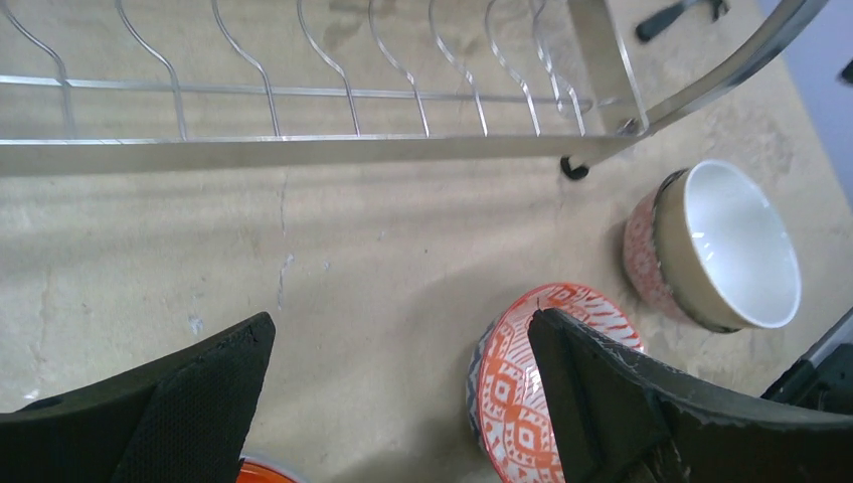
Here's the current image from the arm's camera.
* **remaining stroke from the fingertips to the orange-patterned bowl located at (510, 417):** 0.6 in
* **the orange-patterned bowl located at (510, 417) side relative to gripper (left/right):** right
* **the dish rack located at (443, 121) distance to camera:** 11.7 in
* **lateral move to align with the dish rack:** right: 0.6 in
